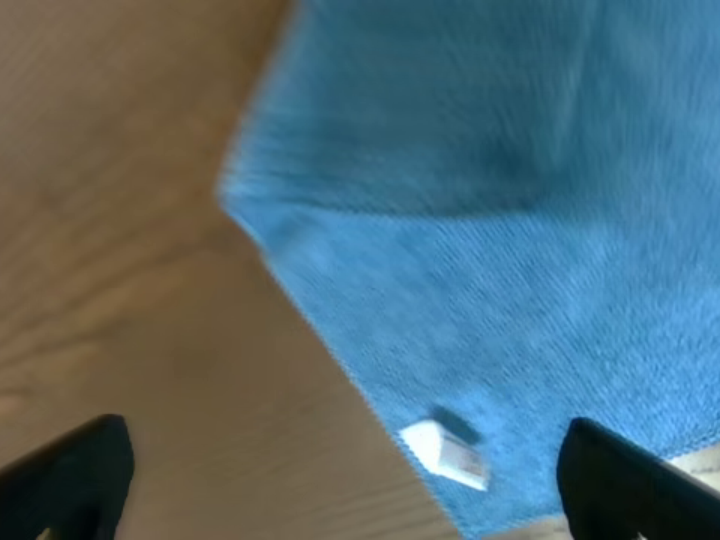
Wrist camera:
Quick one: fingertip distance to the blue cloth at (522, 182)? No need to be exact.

That's about 11 centimeters.

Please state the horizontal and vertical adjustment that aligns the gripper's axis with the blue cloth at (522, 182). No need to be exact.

Move 6 centimeters to the right and 3 centimeters up.

